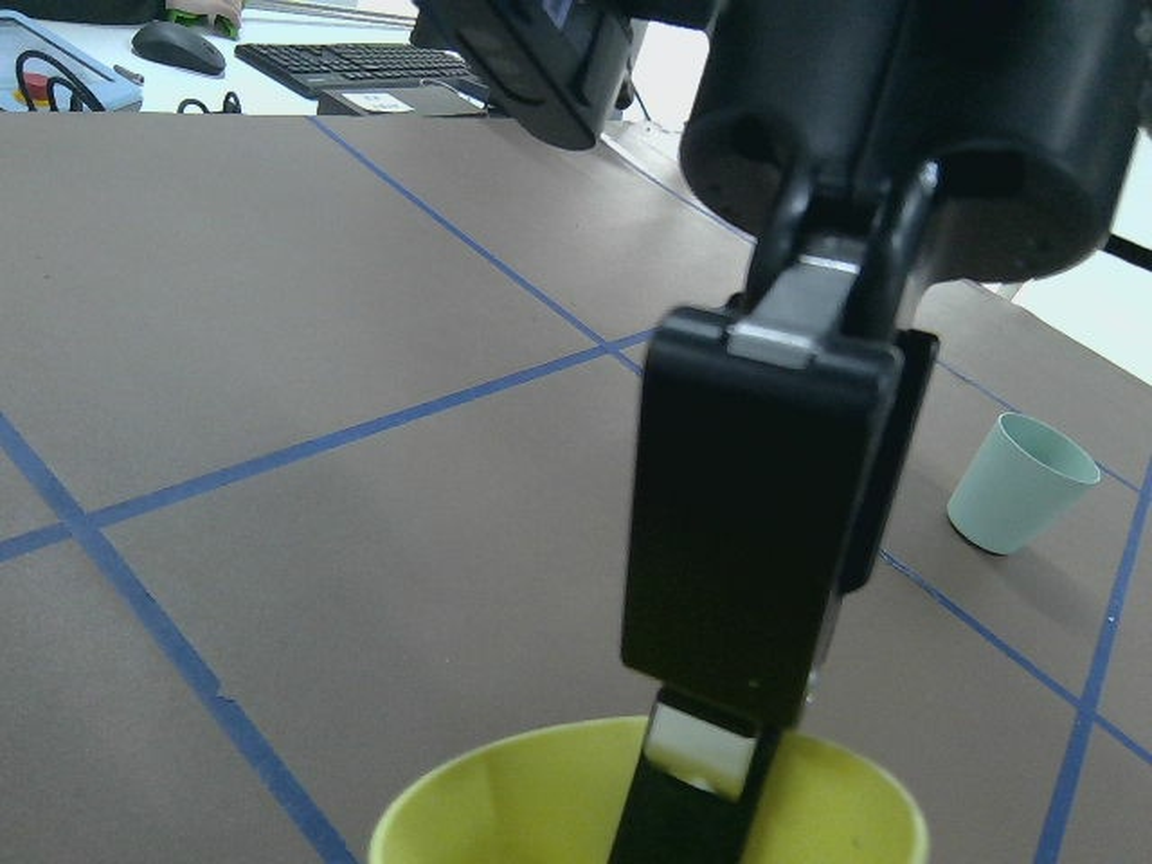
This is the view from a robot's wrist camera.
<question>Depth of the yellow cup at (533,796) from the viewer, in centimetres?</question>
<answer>16.0 centimetres</answer>
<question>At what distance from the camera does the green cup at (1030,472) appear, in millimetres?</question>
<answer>569 millimetres</answer>
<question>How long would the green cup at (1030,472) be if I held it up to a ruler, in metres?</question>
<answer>0.102 metres</answer>
